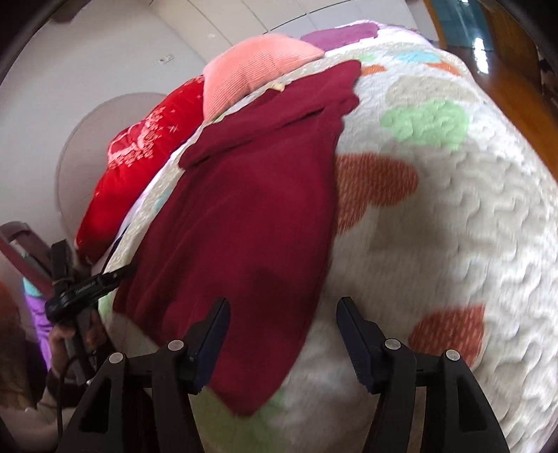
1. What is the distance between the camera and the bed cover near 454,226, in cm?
Approximately 10.0 cm.
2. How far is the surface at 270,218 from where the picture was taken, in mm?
About 176 mm.
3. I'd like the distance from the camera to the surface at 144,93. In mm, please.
Roughly 1333 mm from the viewpoint.
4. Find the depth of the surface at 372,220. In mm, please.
About 137 mm from the camera.
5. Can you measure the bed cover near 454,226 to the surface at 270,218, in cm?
roughly 13.6 cm
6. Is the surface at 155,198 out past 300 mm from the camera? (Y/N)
Y
